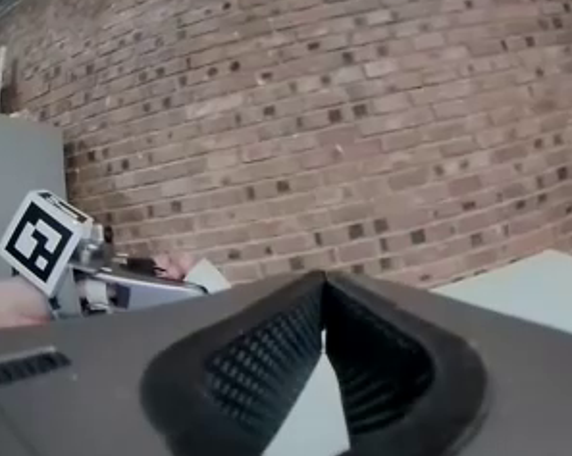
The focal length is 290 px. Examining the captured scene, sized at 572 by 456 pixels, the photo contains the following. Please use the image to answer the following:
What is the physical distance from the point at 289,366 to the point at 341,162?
77.3cm

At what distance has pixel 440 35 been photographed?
683mm

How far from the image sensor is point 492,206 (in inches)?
29.92

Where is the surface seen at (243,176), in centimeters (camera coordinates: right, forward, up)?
(-13.1, 88.8, 15.4)

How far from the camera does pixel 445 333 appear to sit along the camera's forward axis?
7.0 centimetres

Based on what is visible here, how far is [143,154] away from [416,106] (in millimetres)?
914

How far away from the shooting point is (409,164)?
78.5cm

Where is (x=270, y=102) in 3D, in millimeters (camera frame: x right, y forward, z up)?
(-55, 831, 374)

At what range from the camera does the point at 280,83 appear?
0.81 metres

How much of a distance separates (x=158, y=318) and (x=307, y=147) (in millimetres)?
801

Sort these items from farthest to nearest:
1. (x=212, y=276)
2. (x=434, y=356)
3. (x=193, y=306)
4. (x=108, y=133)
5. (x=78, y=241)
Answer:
(x=108, y=133) → (x=212, y=276) → (x=78, y=241) → (x=193, y=306) → (x=434, y=356)

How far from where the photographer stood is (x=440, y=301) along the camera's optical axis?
0.09 metres

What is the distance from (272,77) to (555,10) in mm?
1082

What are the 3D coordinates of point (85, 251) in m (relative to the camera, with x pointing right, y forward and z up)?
(-0.190, 0.268, -0.032)

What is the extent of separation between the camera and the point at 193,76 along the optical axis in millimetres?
866

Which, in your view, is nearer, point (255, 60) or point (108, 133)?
point (255, 60)

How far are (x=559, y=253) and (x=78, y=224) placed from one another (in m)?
1.11

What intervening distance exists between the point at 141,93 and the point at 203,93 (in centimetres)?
25.2

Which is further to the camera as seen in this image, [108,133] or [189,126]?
[108,133]

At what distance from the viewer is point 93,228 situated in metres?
0.30

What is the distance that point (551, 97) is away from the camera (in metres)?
0.65

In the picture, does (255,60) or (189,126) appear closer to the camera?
(255,60)

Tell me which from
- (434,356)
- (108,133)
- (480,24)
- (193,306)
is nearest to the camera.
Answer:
(434,356)
